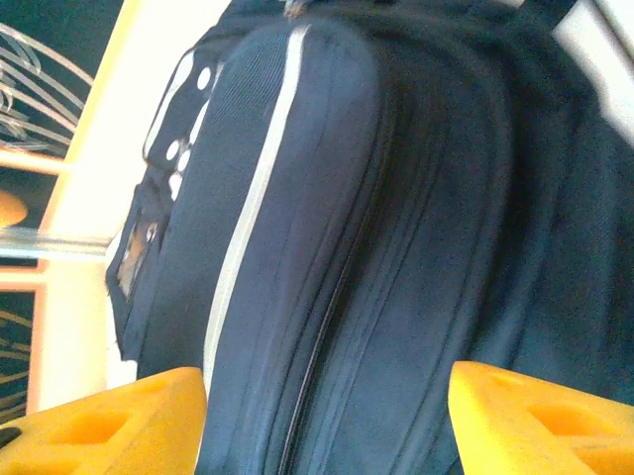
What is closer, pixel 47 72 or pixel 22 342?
pixel 47 72

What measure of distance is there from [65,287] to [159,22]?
0.596m

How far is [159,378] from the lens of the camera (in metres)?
0.083

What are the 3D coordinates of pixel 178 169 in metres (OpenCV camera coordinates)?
(-0.102, -0.053, 0.290)

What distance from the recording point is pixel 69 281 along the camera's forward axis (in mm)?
783

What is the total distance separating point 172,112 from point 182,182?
128mm

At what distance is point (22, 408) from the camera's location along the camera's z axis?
0.661 m

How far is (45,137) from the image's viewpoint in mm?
526

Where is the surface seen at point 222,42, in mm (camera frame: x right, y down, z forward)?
(-69, -147, 286)

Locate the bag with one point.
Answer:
[376, 197]

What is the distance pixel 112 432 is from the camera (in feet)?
0.230

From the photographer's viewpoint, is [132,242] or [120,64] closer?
[132,242]

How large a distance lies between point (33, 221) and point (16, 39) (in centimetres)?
41.4

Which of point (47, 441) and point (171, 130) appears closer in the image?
point (47, 441)

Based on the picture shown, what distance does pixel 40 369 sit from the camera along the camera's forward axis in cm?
69.6

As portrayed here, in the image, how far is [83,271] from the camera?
0.805m

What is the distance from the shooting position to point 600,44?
0.166m

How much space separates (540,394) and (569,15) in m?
0.182
